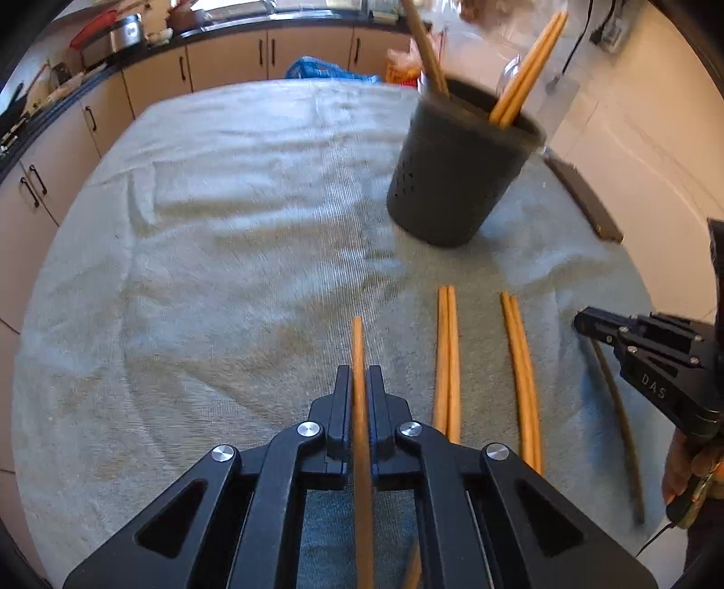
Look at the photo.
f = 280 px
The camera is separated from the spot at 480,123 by 10.5 cm.
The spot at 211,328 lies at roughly 13.7 cm from the camera.
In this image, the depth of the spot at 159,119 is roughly 24.9 cm.
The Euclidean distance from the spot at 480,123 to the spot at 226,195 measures 17.9 cm.
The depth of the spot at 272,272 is 15.9 cm.
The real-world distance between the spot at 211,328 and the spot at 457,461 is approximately 13.3 cm.
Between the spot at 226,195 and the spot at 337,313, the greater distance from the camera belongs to the spot at 226,195.
